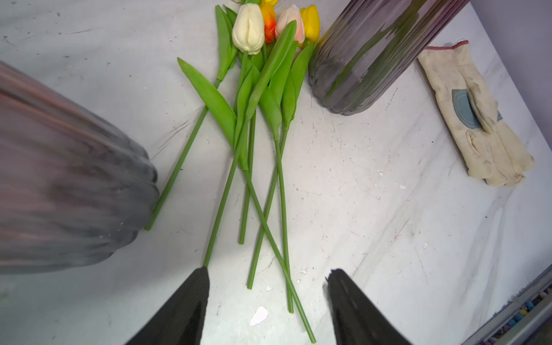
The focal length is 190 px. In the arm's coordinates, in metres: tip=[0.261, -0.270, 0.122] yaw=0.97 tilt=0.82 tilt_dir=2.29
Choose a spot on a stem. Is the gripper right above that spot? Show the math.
Stem: pixel (159, 203)
Spot straight below the gripper: (243, 259)
Gap right in the picture ~ -0.082 m
Gap up in the picture ~ 0.048 m
Picture right, in the arm's axes = (cos(yaw), sin(yaw)) = (cos(0.97), sin(0.97)) = (0.565, 0.825)
Picture up, in the arm's axes = (-sin(yaw), cos(yaw)) = (-0.825, 0.565)
Move = gap right * picture right + gap up * picture up = -0.082 * (0.565, 0.825) + 0.048 * (-0.825, 0.565) = (-0.086, -0.041) m
Target = tip + move = (0.261, -0.270) + (-0.086, -0.041) = (0.175, -0.311) m
Distance to move = sqrt((-0.086)**2 + (-0.041)**2) = 0.095 m
Lined up (within 0.02 m)? 0.095 >= 0.02, so no
